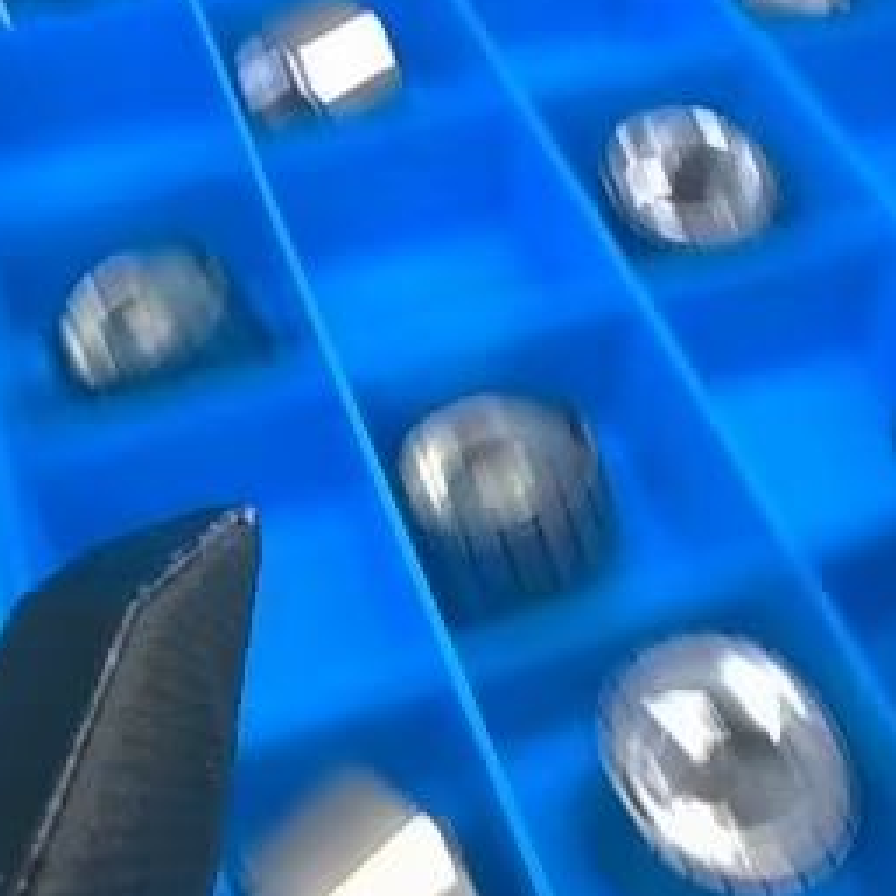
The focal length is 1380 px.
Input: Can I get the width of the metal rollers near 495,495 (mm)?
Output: Looks like 31 mm.
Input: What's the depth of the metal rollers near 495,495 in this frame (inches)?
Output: Around 8.4 in.
